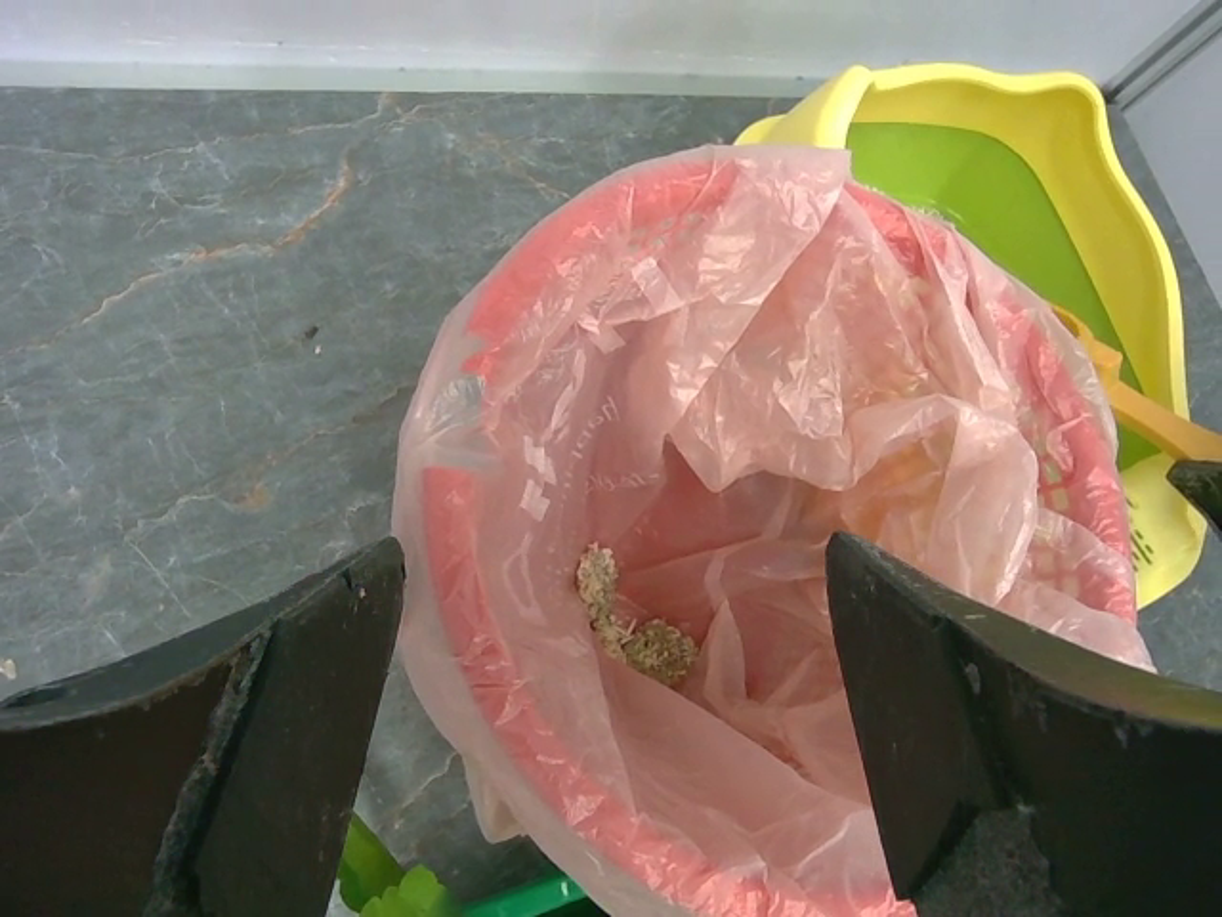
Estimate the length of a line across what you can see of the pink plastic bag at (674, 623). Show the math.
Real size ≈ 29.2 cm
Edges: (482, 826), (1005, 274)
Size in pixels = √((1005 − 482)² + (826 − 274)²) = 760 px
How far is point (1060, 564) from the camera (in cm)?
26.8
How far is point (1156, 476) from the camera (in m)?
0.473
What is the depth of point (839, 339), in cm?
28.9
